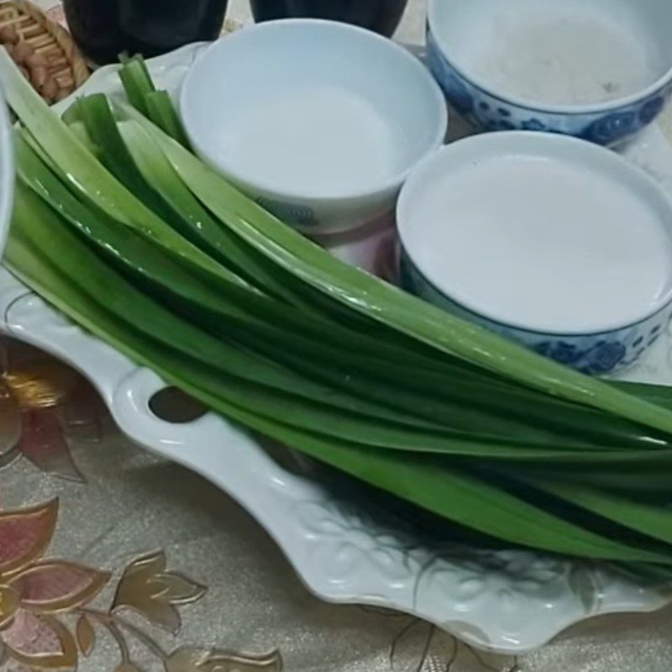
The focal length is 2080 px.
Ignore everything else; how wide is the white bowl at pixel (314,120)? Round it.
Approximately 4 inches.

What is the longest dimension of the small white bowl rim at pixel (343,28)? Round it.
Approximately 4 inches.

Range to the small white bowl rim at pixel (343,28)? Round it.
Approximately 36 inches.

